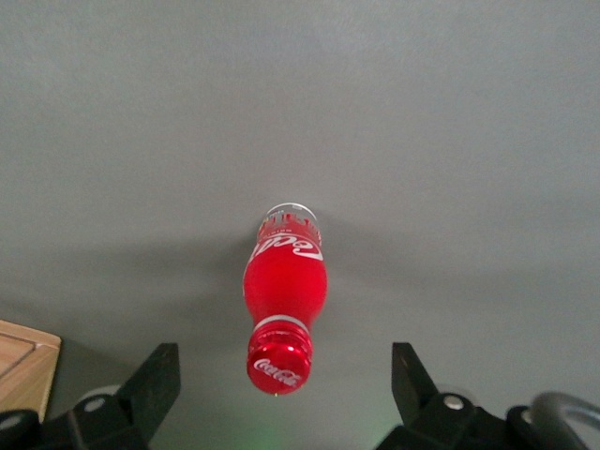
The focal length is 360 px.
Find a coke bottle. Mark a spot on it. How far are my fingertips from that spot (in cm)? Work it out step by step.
Where the fingertips would meet: at (281, 349), depth ≈ 15.5 cm
Coke bottle: at (283, 293), depth ≈ 19.0 cm
Ahead = object depth - fingertip depth = 19.0 - 15.5 = 3.5 cm
Right of the fingertips ≈ -0.1 cm
Down from the fingertips ≈ -1.7 cm
Straight-line distance = √(ahead² + right² + down²) = √(3.5² + (-0.1)² + (-1.7)²) = 3.9 cm
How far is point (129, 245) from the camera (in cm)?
32.3
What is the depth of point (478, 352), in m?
0.374
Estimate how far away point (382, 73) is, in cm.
28.5
